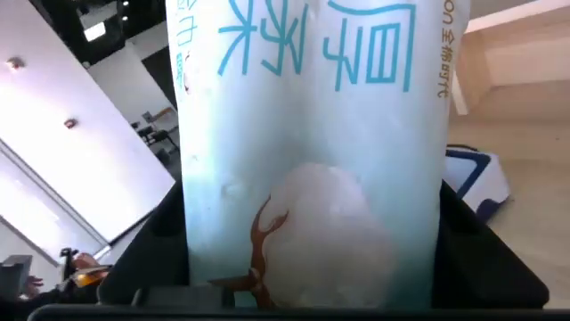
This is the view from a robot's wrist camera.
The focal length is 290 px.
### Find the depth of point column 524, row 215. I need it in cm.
33cm

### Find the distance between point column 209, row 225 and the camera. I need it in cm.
8cm

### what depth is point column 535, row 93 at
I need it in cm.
49cm

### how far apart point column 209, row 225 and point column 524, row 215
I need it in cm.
39cm

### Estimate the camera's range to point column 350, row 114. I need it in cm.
7cm

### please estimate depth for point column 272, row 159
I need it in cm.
7cm

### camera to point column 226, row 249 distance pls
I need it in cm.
8cm

